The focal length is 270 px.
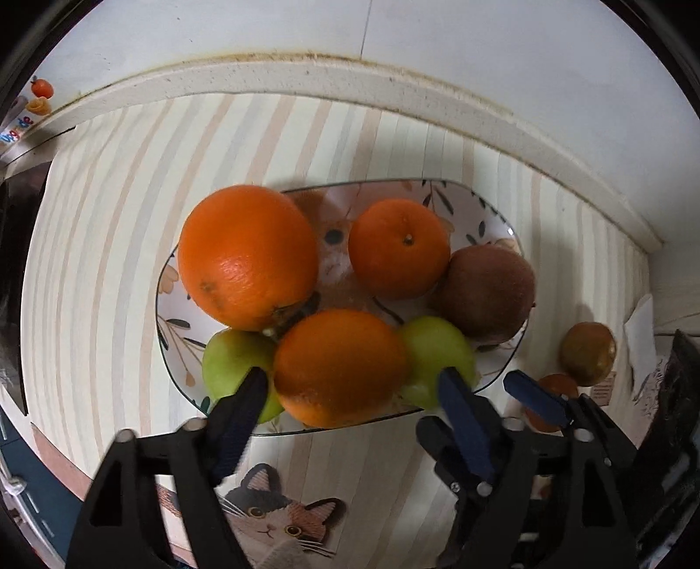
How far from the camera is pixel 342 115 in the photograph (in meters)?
0.199

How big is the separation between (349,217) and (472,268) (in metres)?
0.090

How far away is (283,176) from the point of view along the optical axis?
0.192m

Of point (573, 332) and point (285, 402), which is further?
point (573, 332)

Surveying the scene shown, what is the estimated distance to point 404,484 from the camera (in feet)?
0.616

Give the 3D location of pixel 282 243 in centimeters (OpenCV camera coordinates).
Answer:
(-3.1, -2.4, 11.6)

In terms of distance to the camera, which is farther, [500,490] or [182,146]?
[182,146]

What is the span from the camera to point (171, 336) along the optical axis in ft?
0.509

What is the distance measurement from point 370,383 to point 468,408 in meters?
0.043

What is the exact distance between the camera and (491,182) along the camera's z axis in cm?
21.0

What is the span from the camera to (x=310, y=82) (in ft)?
0.587

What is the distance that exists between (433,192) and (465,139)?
9.6 centimetres

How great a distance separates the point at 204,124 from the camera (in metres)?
0.187

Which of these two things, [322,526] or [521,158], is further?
[521,158]

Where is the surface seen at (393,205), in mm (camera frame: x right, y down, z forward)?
(24, -51, 145)

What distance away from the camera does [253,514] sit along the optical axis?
0.566ft

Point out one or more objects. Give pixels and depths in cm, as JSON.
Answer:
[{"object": "crowded plate", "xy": [175, 314], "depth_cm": 15.9}]

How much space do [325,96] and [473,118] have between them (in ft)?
0.448
